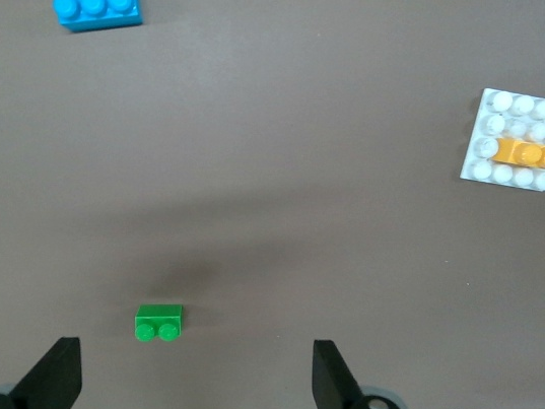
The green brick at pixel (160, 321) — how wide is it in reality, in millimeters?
43 millimeters
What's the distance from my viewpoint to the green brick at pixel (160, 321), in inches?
21.3 inches
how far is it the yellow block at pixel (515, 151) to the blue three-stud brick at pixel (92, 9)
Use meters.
0.561 meters
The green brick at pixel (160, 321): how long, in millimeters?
62 millimeters
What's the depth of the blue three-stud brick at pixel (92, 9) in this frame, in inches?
17.7 inches
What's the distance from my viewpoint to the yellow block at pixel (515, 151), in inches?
20.3 inches
